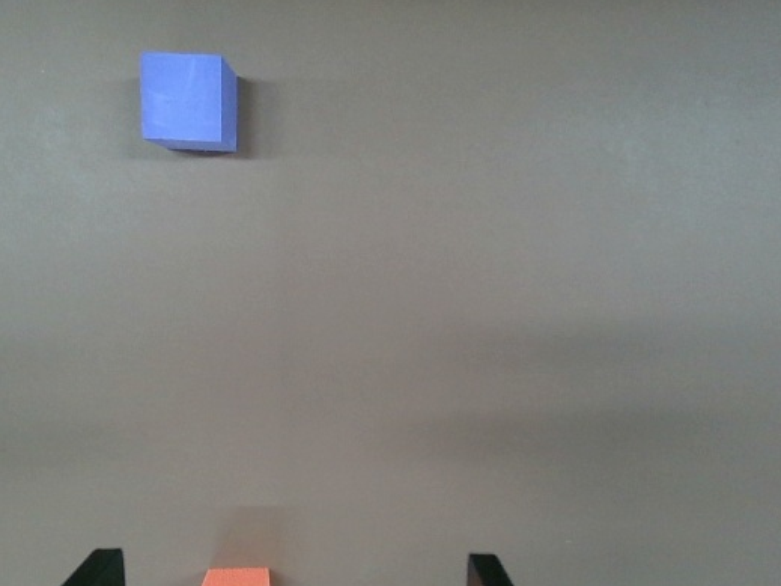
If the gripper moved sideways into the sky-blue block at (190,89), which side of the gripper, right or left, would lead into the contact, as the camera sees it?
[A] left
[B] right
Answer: A
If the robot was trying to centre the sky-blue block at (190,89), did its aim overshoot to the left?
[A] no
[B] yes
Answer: A
